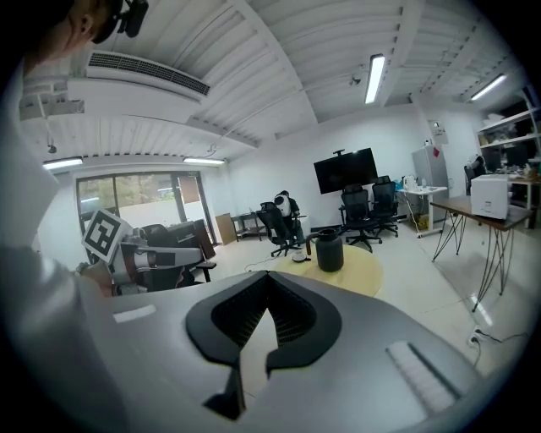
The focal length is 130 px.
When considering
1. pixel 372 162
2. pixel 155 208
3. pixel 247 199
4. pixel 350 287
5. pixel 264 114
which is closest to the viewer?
pixel 350 287

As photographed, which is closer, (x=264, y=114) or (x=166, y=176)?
(x=264, y=114)

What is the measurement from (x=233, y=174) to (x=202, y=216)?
1804 millimetres

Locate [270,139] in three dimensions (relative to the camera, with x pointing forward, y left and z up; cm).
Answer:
(347.8, -0.7, 220.3)

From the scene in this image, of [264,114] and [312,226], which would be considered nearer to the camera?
[264,114]

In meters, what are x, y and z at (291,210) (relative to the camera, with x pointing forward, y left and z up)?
(2.297, -0.389, 0.056)

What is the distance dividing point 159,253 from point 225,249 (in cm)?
378.5

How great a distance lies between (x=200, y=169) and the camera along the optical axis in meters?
3.943

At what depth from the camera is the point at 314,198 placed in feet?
10.549

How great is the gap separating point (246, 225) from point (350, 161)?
3.647m

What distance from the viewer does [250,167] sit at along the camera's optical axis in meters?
3.963

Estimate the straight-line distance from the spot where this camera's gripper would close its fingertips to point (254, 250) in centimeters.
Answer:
311.8

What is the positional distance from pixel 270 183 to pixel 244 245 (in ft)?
6.551

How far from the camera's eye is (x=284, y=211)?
2.152 metres

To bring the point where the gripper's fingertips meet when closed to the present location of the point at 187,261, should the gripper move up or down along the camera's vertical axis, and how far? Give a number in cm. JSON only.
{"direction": "down", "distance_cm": 2.4}

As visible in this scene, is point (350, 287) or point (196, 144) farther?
point (196, 144)

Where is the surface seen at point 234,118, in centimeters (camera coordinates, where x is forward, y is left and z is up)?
(226.8, 73.9, 198.0)

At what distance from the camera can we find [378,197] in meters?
2.237

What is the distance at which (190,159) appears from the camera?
2.601 meters

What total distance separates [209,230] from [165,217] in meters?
1.506

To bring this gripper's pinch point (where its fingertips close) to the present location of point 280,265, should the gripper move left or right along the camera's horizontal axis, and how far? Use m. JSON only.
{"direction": "right", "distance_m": 0.073}

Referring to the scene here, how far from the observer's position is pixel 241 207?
4.434 meters

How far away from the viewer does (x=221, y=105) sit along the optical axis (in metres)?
1.770

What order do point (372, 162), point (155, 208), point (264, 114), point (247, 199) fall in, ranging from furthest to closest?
1. point (247, 199)
2. point (155, 208)
3. point (264, 114)
4. point (372, 162)

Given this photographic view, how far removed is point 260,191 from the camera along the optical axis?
393.3cm

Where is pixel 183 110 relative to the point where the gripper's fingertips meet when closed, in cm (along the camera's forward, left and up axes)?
(116.3, 117.8, 147.3)

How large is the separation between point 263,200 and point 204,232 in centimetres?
199.0
